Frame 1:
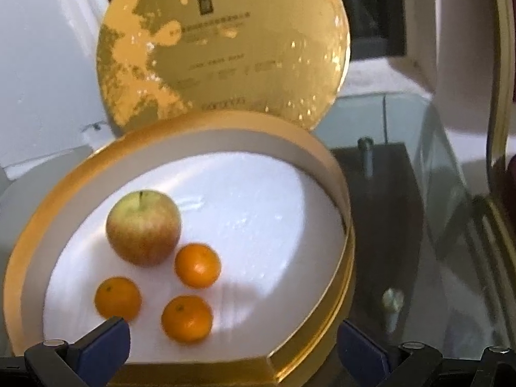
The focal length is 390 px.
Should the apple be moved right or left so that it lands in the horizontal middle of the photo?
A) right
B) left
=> A) right
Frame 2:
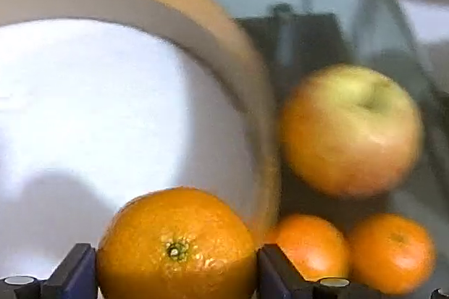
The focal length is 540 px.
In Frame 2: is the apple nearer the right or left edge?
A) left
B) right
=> B) right
